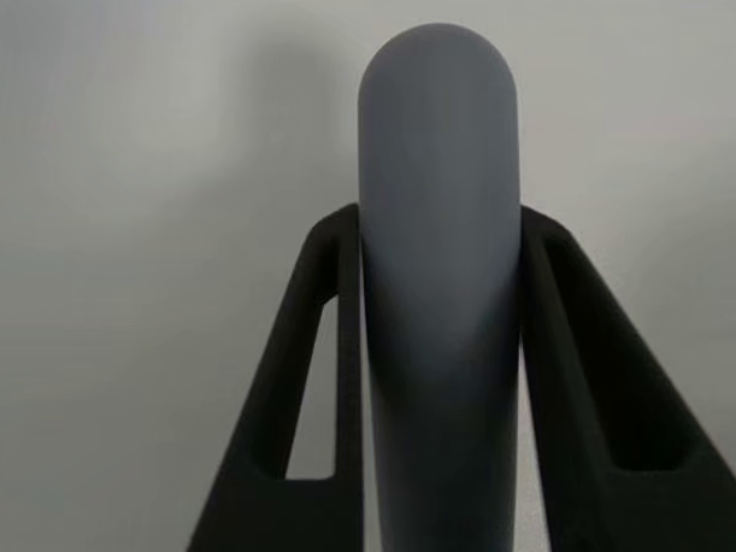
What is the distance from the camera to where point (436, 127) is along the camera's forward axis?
0.11m

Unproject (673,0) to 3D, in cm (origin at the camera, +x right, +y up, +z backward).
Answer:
(6.9, 6.2, -17.3)

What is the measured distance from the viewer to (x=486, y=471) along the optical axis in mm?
111

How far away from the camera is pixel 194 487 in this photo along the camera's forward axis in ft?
0.55

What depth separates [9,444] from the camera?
0.553 ft

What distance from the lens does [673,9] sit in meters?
0.17

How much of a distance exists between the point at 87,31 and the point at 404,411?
12.3 cm

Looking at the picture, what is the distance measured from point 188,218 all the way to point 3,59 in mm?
58

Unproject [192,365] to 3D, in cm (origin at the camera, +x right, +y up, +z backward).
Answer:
(-3.8, -1.9, -16.9)

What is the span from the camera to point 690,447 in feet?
0.26

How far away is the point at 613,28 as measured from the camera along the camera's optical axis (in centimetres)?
17.3

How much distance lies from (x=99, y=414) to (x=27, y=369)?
19mm

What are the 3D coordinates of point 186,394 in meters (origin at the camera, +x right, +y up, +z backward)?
(-0.039, -0.026, -0.168)

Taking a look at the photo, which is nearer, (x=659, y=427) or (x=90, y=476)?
(x=659, y=427)

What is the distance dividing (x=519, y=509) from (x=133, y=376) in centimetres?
8.7

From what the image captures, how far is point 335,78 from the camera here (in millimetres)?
174

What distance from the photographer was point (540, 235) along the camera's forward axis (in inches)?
4.47

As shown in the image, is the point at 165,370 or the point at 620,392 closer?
the point at 620,392

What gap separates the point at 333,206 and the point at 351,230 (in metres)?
0.06

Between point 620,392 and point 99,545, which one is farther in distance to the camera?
point 99,545
